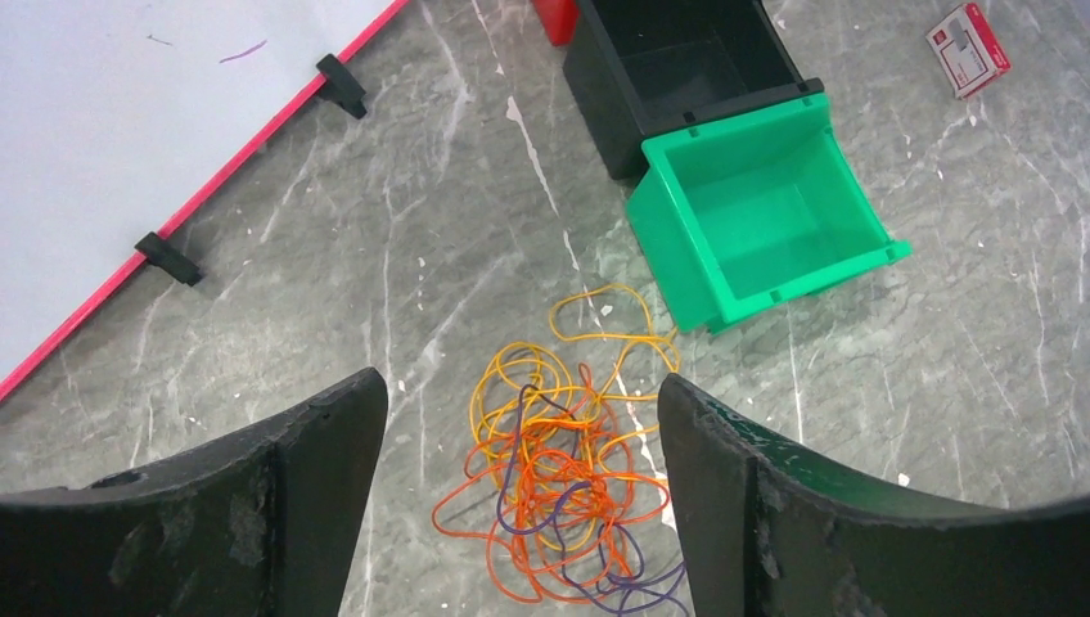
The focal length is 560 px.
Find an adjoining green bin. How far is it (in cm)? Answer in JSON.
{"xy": [759, 228], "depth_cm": 42.1}
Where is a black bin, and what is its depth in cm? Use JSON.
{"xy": [675, 63], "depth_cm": 44.8}
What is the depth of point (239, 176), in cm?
36.2
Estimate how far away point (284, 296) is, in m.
0.348
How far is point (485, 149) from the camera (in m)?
0.399
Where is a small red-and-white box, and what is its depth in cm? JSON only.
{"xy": [974, 61], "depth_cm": 47.5}
